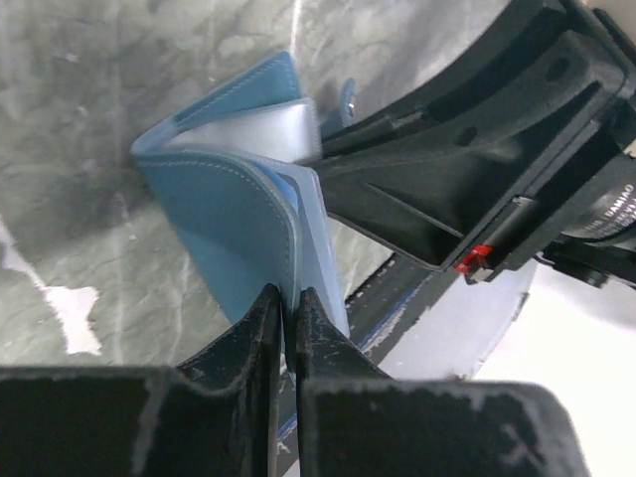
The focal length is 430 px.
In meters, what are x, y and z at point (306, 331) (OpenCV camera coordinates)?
(-0.003, 0.022, 0.100)

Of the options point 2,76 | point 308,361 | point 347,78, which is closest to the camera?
point 308,361

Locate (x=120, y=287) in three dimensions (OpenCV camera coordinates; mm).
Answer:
(-77, 19, 165)

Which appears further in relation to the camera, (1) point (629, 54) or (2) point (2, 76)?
(1) point (629, 54)

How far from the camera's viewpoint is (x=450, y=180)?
0.166 m

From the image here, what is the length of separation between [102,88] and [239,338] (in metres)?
0.092

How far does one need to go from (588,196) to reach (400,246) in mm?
74

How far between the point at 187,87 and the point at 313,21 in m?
0.067

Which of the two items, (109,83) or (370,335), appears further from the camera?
(370,335)

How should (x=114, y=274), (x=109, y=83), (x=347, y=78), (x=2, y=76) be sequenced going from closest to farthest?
(x=2, y=76) < (x=109, y=83) < (x=114, y=274) < (x=347, y=78)

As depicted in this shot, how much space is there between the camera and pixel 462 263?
0.190 metres

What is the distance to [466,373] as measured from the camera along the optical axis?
0.781m

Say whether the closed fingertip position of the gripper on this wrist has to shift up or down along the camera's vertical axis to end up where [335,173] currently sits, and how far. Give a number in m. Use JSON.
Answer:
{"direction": "up", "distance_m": 0.044}

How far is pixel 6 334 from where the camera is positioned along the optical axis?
139 millimetres

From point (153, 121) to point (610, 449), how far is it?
111.1cm

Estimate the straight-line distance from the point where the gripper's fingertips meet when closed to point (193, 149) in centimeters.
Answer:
6.3

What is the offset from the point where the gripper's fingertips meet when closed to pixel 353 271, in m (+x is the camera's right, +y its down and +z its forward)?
(0.033, 0.005, 0.150)

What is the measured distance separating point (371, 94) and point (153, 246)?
141 millimetres

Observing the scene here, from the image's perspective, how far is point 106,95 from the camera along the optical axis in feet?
0.437

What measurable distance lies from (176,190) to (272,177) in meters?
0.039

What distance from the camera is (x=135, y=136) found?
0.145 metres

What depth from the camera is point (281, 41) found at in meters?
0.175

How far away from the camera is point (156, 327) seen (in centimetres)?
18.6

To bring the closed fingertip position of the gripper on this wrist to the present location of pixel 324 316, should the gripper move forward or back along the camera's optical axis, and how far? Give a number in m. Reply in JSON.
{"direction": "back", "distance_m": 0.038}

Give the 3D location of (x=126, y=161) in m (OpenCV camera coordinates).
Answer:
(-0.066, -0.027, 0.146)

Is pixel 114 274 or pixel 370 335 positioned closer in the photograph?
pixel 114 274

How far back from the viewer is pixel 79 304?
15.4 cm
